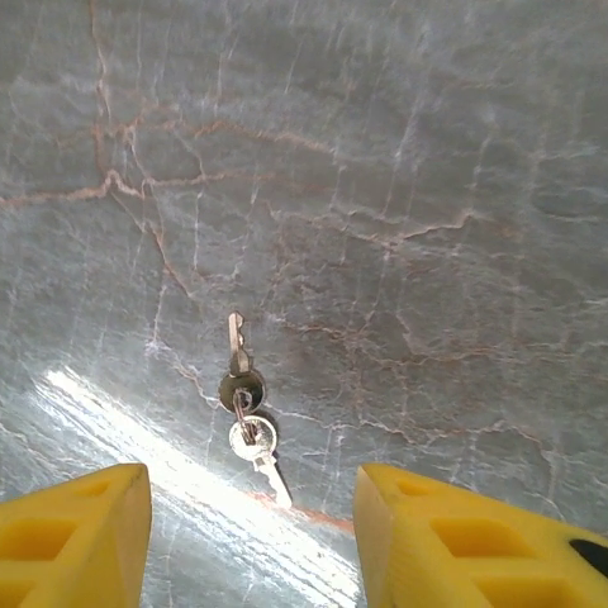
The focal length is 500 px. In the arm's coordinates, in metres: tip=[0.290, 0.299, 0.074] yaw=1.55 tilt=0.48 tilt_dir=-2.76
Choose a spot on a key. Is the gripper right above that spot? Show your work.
Key: at (241, 388)
Spot straight below the gripper: (289, 414)
Offset right in the image ≈ -0.014 m
Offset up in the image ≈ 0.008 m
Image right, in the arm's axes = (cos(yaw), sin(yaw)) = (cos(1.55), sin(1.55)) = (0.021, 1.000)
Image up, in the arm's axes = (-sin(yaw), cos(yaw)) = (-1.000, 0.021)
Move = offset right × image right + offset up × image up = -0.014 × (0.021, 1.000) + 0.008 × (-1.000, 0.021) = (-0.008, -0.014) m
Target = tip + move = (0.290, 0.299) + (-0.008, -0.014) = (0.282, 0.285) m
Length of the move = √((-0.008)² + (-0.014)²) = 0.016 m
Lined up (within 0.02 m)? 0.016 < 0.02, so yes
